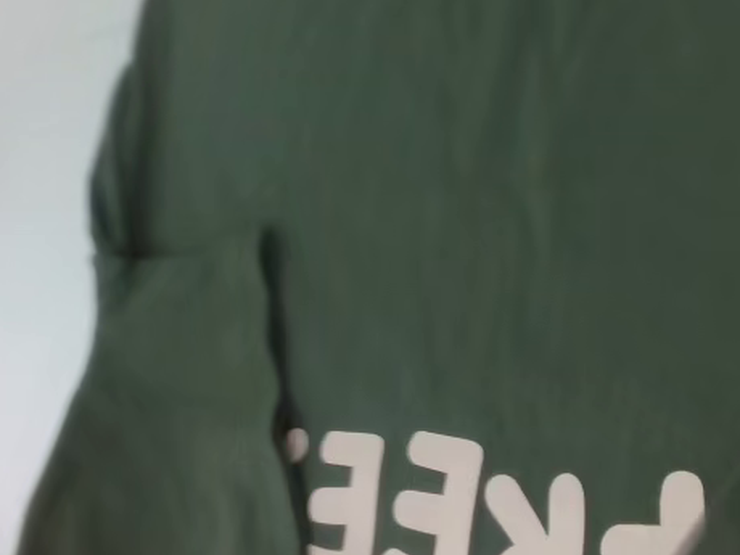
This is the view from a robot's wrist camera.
[request] Which one is more distant from the lens: the spot at pixel x=645, y=423 or the spot at pixel x=206, y=346?
1: the spot at pixel x=206, y=346 2: the spot at pixel x=645, y=423
[reply] 1
[request] How far does the chest lettering near x=452, y=533 lie from the point of view of this shot?
1: 49.2 centimeters 2: 31.9 centimeters
[reply] 2
[request] Where along the depth axis is the spot at pixel x=618, y=353, counting from the camera?
1: 29.8 centimeters 2: 60.9 centimeters 3: 255.4 centimeters 4: 124.7 centimeters
[reply] 1
[request] Give the depth of the spot at pixel x=396, y=525 relative to the camera.
1: 59.6 centimeters 2: 10.6 centimeters 3: 33.5 centimeters 4: 18.9 centimeters
[reply] 3
[request] camera to the spot at pixel x=497, y=383 distance pls
1: 32.4 centimeters 2: 55.0 centimeters
[reply] 1
[request] Please tell me the depth of the spot at pixel x=82, y=414 as seen from the camera.
1: 10.0 centimeters 2: 47.9 centimeters 3: 21.8 centimeters 4: 4.5 centimeters
[reply] 2
